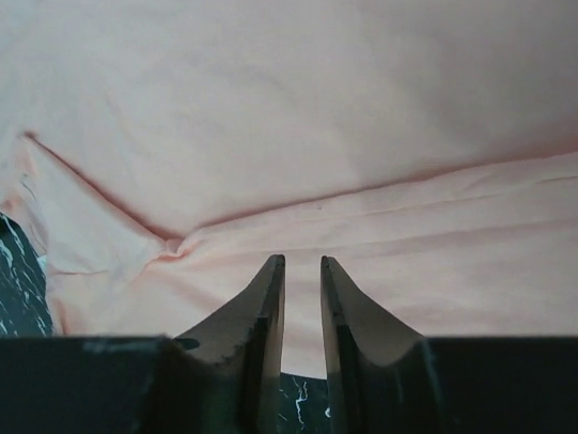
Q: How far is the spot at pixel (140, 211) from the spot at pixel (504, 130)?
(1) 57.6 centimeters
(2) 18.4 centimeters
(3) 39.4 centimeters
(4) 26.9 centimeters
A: (4)
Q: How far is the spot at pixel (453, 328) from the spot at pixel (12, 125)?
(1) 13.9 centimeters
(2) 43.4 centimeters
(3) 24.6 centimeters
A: (2)
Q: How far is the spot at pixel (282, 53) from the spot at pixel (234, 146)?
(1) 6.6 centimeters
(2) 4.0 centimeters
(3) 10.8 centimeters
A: (1)
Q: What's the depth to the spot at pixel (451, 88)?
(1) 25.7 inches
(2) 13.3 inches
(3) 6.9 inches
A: (3)
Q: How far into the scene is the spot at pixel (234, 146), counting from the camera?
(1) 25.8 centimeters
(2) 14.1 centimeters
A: (1)
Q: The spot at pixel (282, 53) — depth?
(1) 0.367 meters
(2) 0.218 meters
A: (2)
